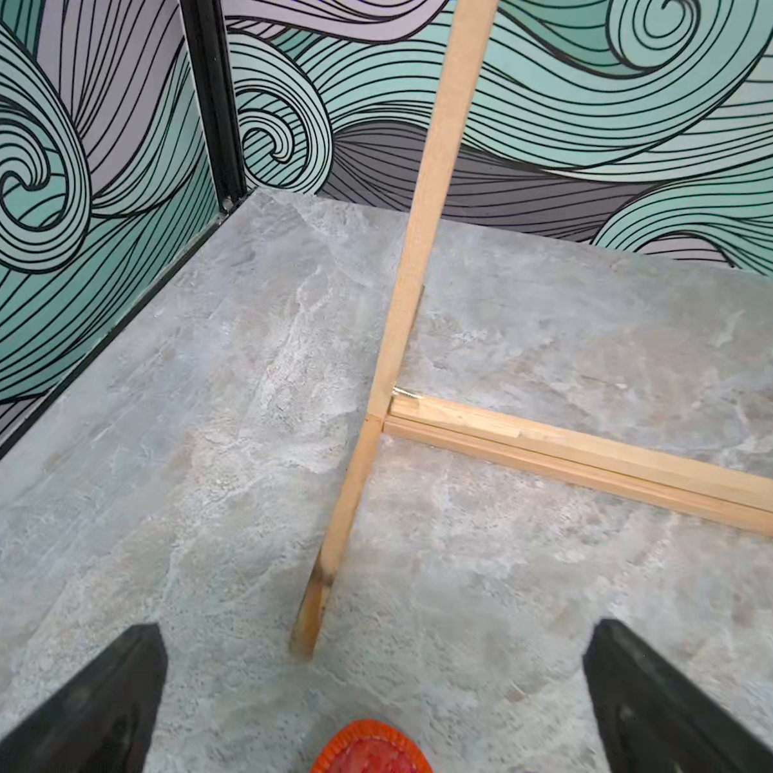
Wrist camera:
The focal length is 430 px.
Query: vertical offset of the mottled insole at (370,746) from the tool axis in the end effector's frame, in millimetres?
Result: Shift 112 mm down.
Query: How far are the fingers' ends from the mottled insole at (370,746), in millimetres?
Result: Distance is 117 mm.
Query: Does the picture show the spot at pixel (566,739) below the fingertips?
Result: Yes.
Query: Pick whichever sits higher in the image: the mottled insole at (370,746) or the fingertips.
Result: The fingertips are higher in the image.
